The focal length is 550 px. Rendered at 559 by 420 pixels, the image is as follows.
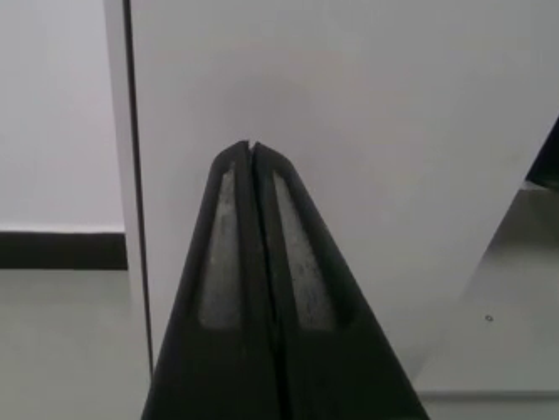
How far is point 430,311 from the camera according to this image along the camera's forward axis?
462 millimetres

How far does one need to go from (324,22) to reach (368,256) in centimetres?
18.3

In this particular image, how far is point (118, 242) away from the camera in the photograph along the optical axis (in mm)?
743

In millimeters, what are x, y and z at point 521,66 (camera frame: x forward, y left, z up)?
(307, -125, 76)

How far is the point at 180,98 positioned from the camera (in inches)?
11.20

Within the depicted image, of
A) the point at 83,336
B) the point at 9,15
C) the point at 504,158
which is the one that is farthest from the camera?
the point at 83,336

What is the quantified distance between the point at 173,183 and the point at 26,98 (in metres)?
0.359

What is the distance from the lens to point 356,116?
0.313 metres

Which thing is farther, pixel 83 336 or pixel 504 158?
pixel 83 336

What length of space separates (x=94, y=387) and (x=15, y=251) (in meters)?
0.220

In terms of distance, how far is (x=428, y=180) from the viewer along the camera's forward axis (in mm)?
357

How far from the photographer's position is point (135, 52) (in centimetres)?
26.1

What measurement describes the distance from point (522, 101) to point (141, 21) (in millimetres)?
212

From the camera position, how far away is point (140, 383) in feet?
2.219

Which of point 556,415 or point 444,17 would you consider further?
point 556,415

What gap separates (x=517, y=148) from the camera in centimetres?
35.0

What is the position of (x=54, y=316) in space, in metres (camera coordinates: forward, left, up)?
(0.721, 0.301, -0.143)

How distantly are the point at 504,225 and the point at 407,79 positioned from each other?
1.616 ft

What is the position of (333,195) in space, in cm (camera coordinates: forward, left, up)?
(35.3, -3.2, 0.9)

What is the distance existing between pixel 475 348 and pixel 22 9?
0.576m

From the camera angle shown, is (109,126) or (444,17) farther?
(109,126)

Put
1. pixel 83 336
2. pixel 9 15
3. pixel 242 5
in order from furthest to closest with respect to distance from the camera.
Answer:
pixel 83 336, pixel 9 15, pixel 242 5

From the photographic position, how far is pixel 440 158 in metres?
0.345
